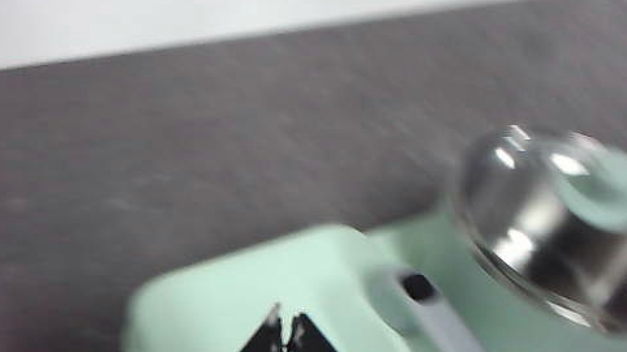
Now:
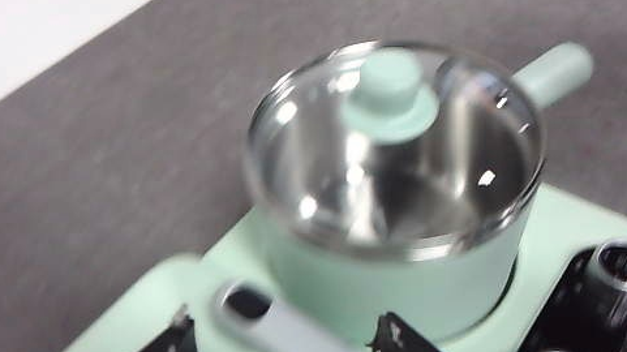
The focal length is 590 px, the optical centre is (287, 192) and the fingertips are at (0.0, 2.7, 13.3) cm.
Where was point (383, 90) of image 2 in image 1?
[606, 180]
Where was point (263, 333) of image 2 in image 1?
[421, 313]
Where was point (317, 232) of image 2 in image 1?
[495, 257]
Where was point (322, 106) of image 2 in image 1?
[525, 171]
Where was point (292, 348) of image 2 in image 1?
[443, 337]
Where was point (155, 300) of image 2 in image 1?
[320, 250]
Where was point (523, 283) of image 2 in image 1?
out of view
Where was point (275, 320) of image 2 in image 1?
[435, 308]
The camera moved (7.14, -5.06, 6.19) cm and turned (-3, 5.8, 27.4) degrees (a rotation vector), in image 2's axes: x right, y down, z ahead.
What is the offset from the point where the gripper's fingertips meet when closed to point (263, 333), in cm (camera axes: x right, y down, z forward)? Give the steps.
In image 1: (421, 313)
Lens distortion: small
Corrected for the turn = (421, 313) rotated by (3, -5.8, -27.4) degrees = (393, 221)
Shift in x = 393 - 263 = 130 px
Pixels from centre = 393 - 287 = 106 px
Depth = (focal length × move right - pixels from centre × move ahead) / shift = (590 × 7.14 - 106 × 6.19) / 130 = (4212.6 - 656.14) / 130 = 3556.46 / 130 = 27.4 cm
Right of the camera = (x - centre x) × depth / focal length = (263 - 287) × 27.4 / 590 = -1.1 cm
Down from the camera = (y - centre y) × depth / focal length = (333 - 192) × 27.4 / 590 = 6.5 cm
From the fingertips = (right, down, depth) - fingertips = (-1.1, 6.5, 27.4) - (0.0, 2.7, 13.3) = (-1.1, 3.8, 14.1) cm
If I closed now, would that point be between the fingertips? no
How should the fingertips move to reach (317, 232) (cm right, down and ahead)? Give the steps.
In image 1: (495, 257)
Lens distortion: small
Corrected for the turn = (495, 257) rotated by (3, -5.8, -27.4) degrees = (431, 140)
Shift in x = 431 - 317 = 114 px
Pixels from centre = 431 - 287 = 144 px
Depth = (focal length × move right - pixels from centre × move ahead) / shift = (590 × 7.14 - 144 × 6.19) / 114 = (4212.6 - 891.36) / 114 = 3321.24 / 114 = 29.1 cm
Right of the camera = (x - centre x) × depth / focal length = (317 - 287) × 29.1 / 590 = 1.5 cm
Down from the camera = (y - centre y) × depth / focal length = (232 - 192) × 29.1 / 590 = 2.0 cm
From the fingertips = (right, down, depth) - fingertips = (1.5, 2.0, 29.1) - (0.0, 2.7, 13.3) = (1.5, -0.7, 15.8) cm
If I closed now, would that point be between the fingertips? no
